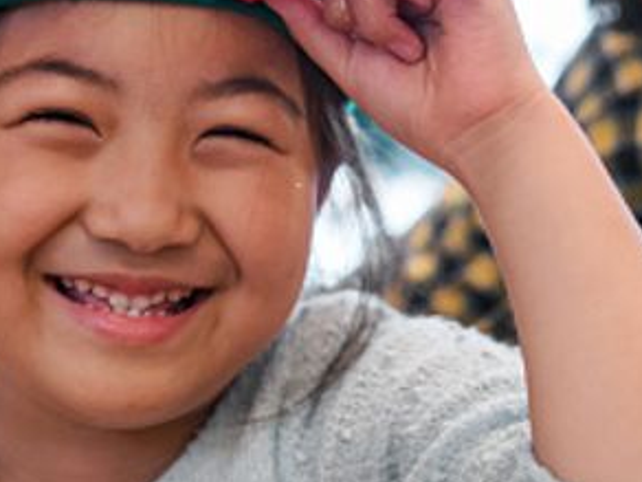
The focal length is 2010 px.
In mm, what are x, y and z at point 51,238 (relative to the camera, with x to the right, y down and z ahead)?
(-133, -1, 989)

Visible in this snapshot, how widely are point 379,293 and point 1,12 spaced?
339 millimetres

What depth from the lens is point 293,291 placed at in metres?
1.02

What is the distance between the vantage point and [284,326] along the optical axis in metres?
1.07

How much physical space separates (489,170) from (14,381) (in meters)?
0.34

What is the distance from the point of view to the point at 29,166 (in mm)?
980

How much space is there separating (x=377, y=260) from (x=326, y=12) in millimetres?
262

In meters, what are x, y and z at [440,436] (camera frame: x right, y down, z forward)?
(0.06, 0.09, 0.96)

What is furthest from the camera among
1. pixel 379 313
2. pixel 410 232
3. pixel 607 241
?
pixel 410 232

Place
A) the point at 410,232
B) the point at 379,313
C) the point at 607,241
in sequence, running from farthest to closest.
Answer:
1. the point at 410,232
2. the point at 379,313
3. the point at 607,241

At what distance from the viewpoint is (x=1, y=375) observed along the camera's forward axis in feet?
3.78

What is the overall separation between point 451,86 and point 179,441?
0.29 meters

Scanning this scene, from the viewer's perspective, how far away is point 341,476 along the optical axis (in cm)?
102

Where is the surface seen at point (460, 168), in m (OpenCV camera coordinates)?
(0.06, -0.03, 0.93)

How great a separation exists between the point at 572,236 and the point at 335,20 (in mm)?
161

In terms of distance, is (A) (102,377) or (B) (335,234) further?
(B) (335,234)

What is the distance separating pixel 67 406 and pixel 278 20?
220 millimetres

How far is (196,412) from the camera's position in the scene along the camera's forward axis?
109 cm

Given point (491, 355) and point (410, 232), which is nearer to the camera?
point (491, 355)

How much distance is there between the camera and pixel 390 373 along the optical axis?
3.37 feet

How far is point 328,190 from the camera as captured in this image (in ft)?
3.58

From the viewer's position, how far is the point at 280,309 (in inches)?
39.9
